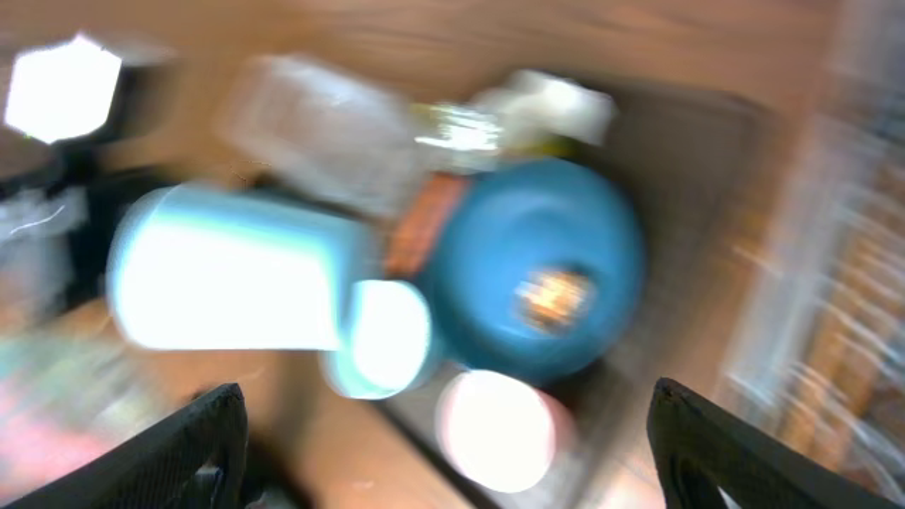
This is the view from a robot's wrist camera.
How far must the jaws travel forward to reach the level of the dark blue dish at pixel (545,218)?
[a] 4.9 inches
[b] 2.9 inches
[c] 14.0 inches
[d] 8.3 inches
c
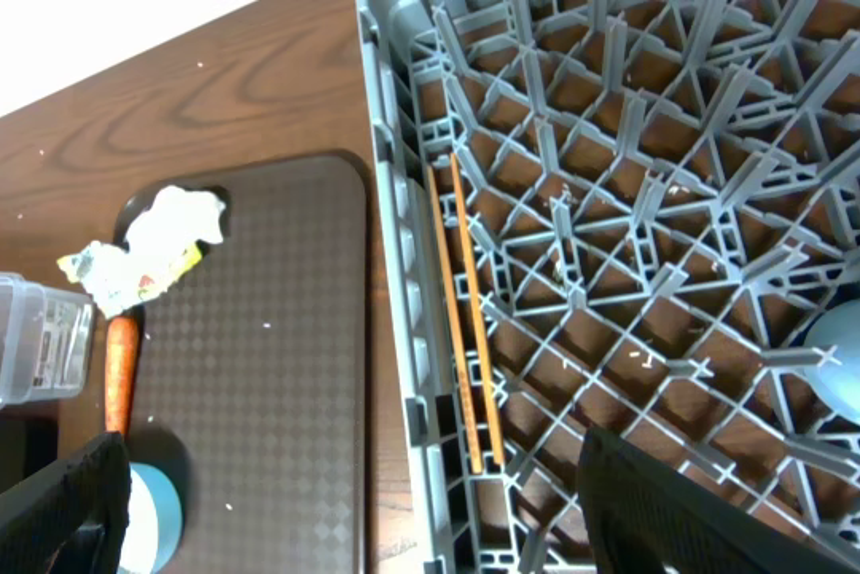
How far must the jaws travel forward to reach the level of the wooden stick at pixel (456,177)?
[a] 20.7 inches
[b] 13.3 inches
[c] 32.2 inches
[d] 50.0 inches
b
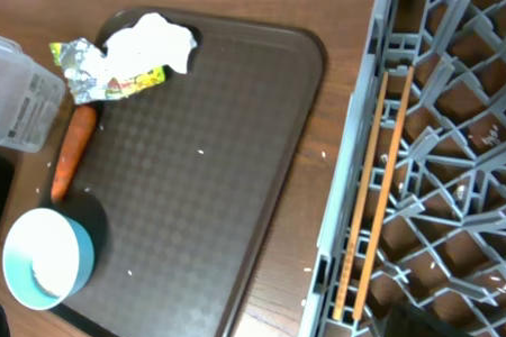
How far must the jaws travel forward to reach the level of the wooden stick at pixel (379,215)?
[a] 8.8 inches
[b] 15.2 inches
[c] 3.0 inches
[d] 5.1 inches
a
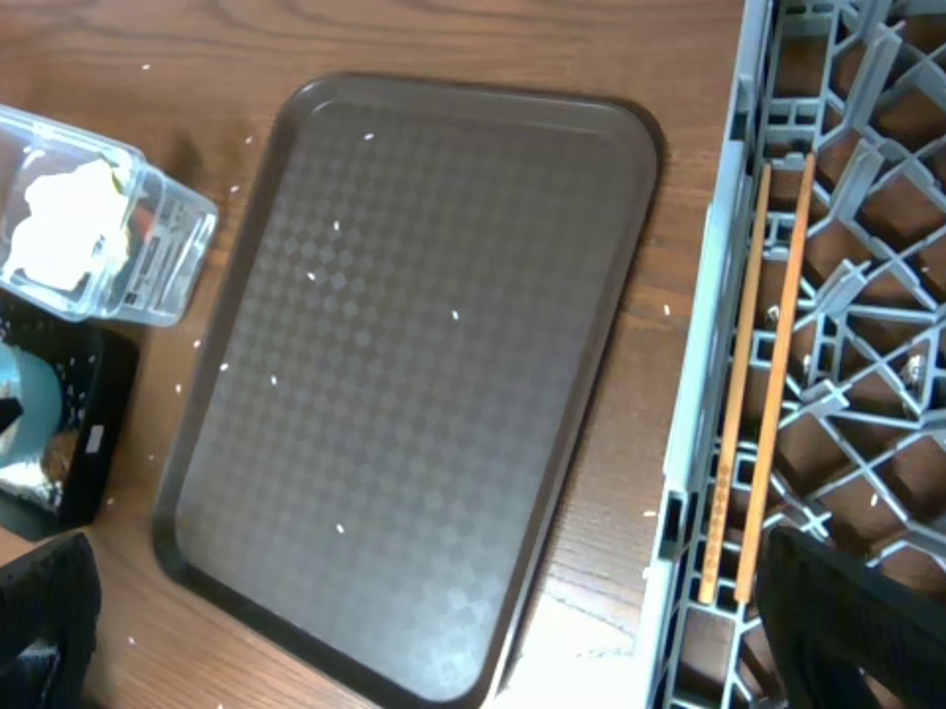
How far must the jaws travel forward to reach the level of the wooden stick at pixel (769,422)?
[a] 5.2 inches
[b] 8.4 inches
b
